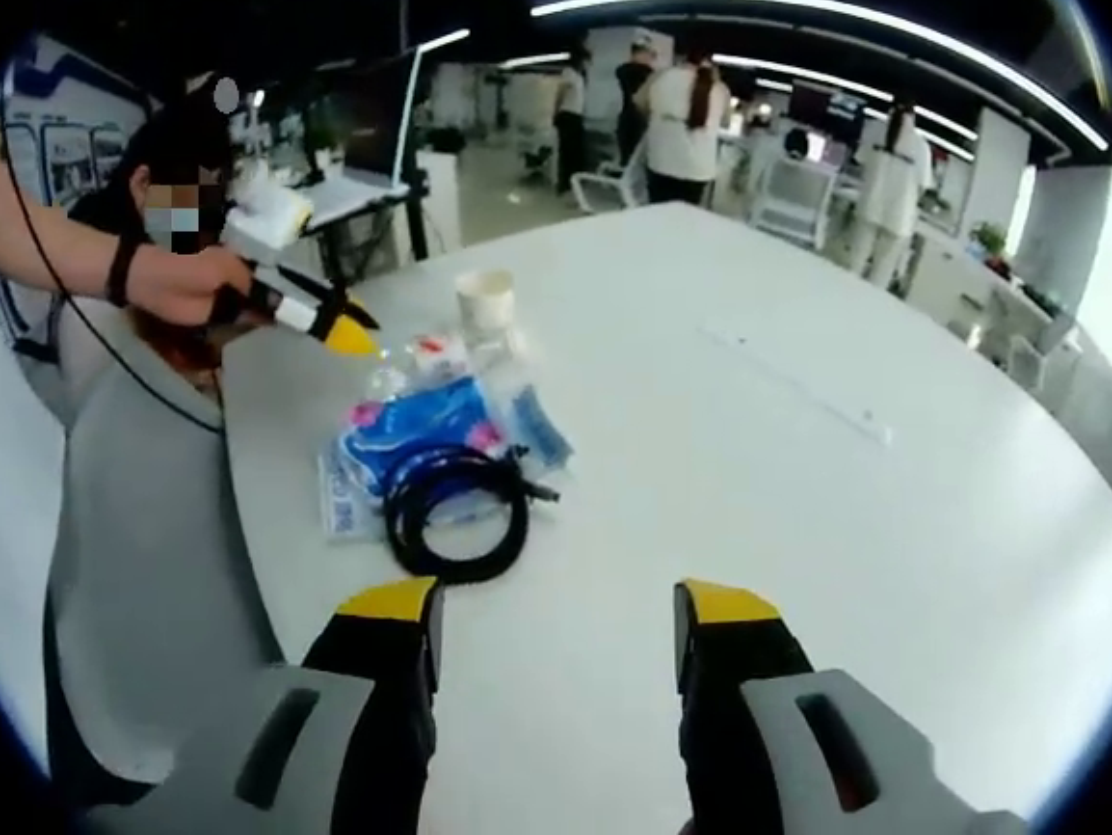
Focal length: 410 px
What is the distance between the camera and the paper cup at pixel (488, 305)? 413 millimeters
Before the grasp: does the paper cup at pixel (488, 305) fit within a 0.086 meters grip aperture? yes
